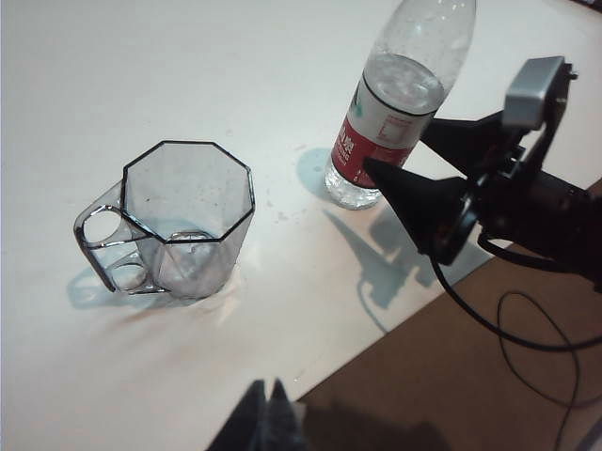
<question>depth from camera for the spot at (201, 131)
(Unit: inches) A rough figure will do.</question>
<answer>The spot at (201, 131) sits about 17 inches away.</answer>
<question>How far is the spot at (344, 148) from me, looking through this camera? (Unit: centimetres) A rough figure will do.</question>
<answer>Around 36 centimetres.</answer>
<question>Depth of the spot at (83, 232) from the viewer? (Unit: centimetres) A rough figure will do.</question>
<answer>Around 24 centimetres.</answer>
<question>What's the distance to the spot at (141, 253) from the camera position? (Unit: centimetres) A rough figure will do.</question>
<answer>About 27 centimetres.</answer>
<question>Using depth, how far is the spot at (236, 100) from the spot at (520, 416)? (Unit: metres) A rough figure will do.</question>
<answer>0.39 metres</answer>
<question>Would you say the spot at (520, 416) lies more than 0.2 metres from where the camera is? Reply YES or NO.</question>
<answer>YES</answer>
